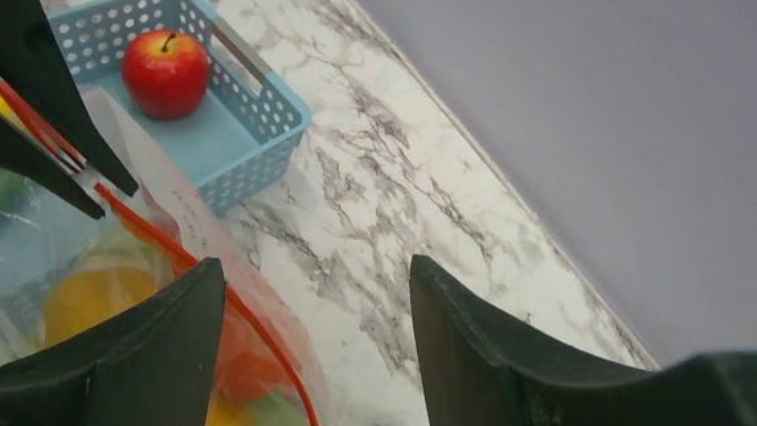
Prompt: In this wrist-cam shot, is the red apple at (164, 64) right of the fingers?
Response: no

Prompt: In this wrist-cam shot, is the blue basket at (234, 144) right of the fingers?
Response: no

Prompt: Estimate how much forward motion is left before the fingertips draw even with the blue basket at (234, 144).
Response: It's 28.7 cm.

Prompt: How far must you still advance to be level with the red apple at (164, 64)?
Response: I'd say 30.5 cm.

